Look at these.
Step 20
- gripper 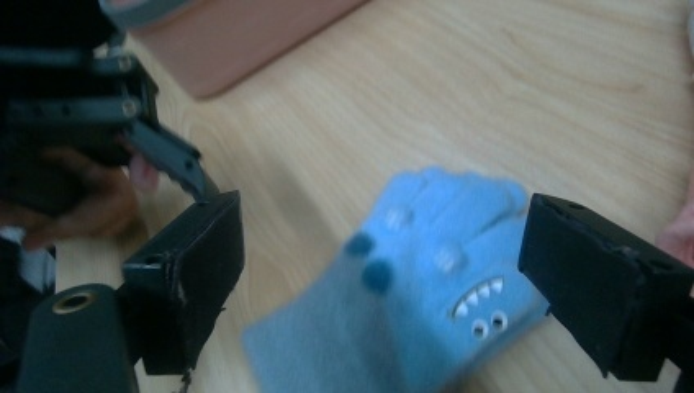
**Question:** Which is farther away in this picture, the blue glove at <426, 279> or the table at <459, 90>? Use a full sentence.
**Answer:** For the blue glove at <426, 279> versus the table at <459, 90>, the deeper object is the table.

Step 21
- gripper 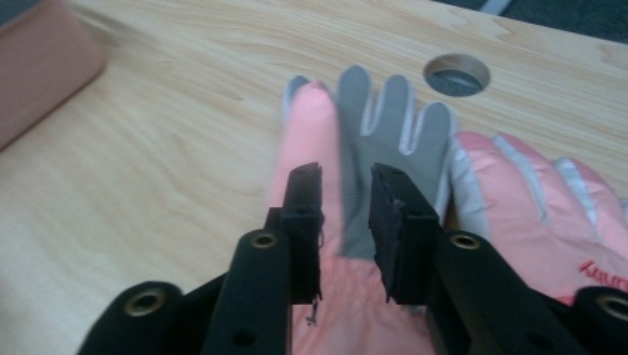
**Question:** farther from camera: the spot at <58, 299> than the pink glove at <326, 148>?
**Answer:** yep

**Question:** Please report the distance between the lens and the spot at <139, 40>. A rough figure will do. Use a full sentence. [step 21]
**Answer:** Looking through the camera, the spot at <139, 40> is about 13 inches away.

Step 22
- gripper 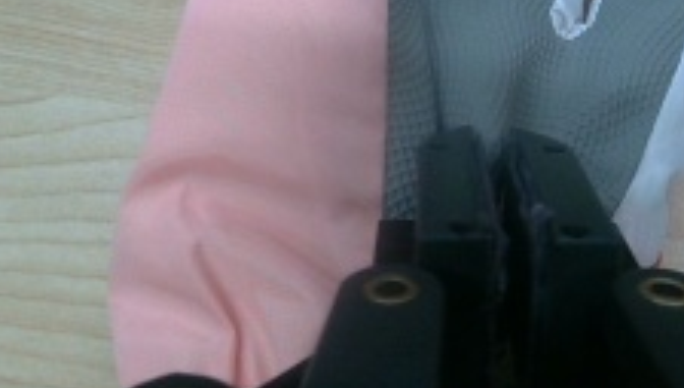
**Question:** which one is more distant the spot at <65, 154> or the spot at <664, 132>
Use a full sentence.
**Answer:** Of the spot at <65, 154> and the spot at <664, 132>, the more remote from the camera is the spot at <65, 154>.

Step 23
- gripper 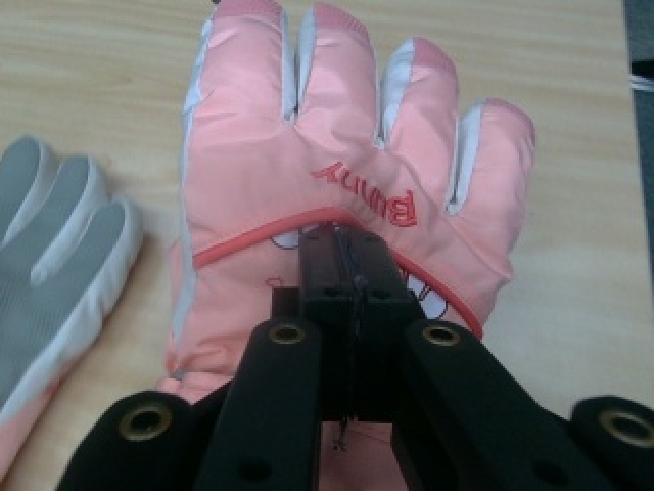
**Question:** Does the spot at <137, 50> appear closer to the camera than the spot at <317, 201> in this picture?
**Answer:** nope

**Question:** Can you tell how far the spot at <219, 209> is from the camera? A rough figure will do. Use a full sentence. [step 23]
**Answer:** Along the camera's viewing axis, the spot at <219, 209> is 5 inches out.

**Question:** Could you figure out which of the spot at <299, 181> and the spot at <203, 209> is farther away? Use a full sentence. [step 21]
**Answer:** Of the spot at <299, 181> and the spot at <203, 209>, the more distant from the viewpoint is the spot at <203, 209>.

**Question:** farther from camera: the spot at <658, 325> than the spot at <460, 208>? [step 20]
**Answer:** nope

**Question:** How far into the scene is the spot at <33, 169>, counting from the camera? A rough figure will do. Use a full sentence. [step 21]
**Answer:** From the lens, the spot at <33, 169> is about 10 inches away.

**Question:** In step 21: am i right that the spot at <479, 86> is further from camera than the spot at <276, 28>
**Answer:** nope

